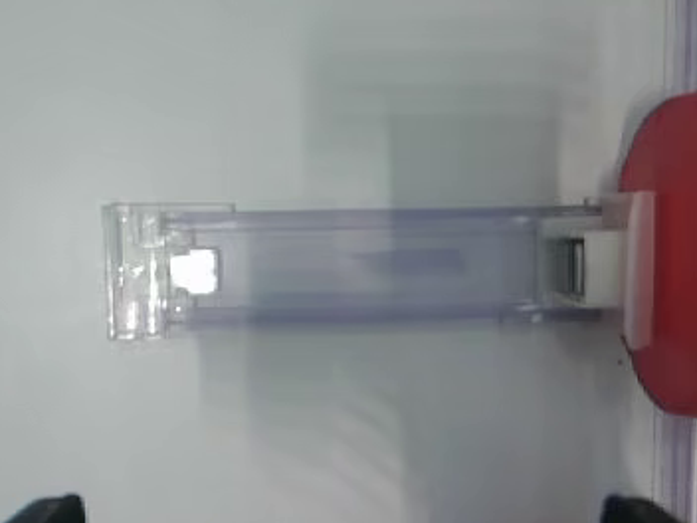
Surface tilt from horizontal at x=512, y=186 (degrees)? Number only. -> 0
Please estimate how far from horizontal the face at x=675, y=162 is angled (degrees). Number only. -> 86
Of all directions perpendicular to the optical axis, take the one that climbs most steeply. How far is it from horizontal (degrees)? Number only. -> 6
